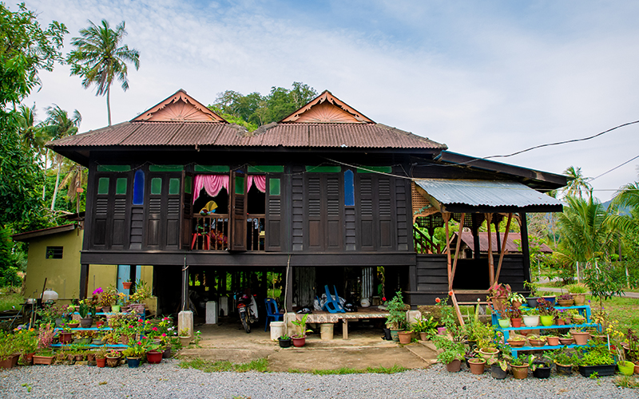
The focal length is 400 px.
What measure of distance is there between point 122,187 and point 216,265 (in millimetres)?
3251

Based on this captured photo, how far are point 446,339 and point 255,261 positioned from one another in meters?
4.88

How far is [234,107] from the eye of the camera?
35.9 meters

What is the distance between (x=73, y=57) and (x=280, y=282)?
14.2 meters

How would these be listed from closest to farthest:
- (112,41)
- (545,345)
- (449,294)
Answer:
(545,345), (449,294), (112,41)

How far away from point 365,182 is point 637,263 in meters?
13.7

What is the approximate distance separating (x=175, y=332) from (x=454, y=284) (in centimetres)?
840

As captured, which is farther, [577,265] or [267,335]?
[577,265]

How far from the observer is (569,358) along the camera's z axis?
6.61m

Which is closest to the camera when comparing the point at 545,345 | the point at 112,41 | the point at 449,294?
the point at 545,345

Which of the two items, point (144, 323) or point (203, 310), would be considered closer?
point (144, 323)

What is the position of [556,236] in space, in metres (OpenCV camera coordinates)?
(32.51, 5.10, 54.25)

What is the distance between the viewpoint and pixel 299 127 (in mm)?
11555

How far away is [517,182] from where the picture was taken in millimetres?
11344

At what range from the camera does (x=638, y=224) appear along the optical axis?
14.4 meters

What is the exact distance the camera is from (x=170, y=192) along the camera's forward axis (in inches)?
402

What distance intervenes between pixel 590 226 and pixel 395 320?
13.9m

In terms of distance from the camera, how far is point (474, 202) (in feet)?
29.8

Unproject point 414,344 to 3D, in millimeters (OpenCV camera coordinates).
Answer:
(2175, 3331, 9078)

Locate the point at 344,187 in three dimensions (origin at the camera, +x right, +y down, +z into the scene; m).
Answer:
(0.66, -0.32, 10.30)

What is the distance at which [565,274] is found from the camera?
15.7 meters

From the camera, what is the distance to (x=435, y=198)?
9.28m

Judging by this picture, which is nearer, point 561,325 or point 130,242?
point 561,325
